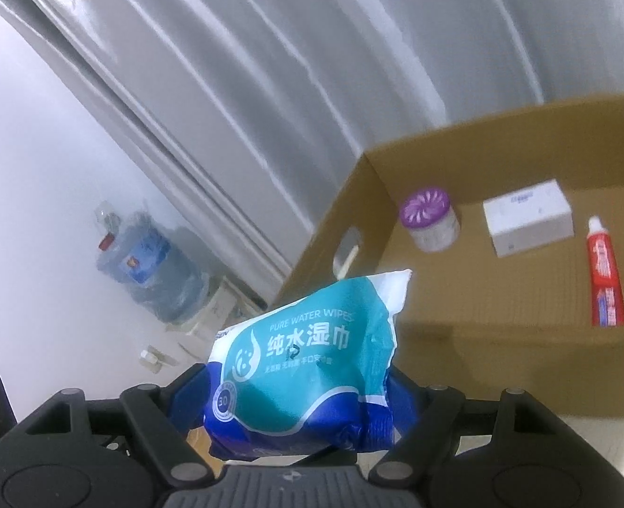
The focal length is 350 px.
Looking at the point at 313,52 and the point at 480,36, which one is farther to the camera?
the point at 313,52

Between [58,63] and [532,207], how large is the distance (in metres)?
1.039

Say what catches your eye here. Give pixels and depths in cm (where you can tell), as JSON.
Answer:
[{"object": "water bottle", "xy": [145, 261]}, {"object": "red tube", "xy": [606, 280]}, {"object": "pack", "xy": [305, 360], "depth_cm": 11.3}, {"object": "white carton", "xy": [528, 224], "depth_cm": 31.7}, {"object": "box", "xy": [531, 365], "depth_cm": 18.3}, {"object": "purple-lidded jar", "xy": [432, 221], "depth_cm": 40.0}]

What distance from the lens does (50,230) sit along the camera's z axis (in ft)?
3.198

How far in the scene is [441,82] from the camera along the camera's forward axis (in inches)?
16.66

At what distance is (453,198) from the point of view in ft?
1.485

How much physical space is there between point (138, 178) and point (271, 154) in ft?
2.746

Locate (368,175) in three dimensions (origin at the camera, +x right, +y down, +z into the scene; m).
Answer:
(0.079, -0.110, 0.471)

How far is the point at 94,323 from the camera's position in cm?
111.0

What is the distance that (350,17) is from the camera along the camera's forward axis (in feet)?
1.321

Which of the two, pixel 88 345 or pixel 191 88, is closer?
pixel 191 88

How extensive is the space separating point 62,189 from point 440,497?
135.8cm

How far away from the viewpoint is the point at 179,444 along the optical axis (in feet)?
0.195

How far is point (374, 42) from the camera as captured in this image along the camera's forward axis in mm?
418

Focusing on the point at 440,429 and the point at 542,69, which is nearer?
the point at 440,429

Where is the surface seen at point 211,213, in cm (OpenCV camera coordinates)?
(-28.1, -11.7, 93.8)

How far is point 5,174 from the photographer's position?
0.822m

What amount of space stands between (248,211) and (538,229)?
0.608 metres
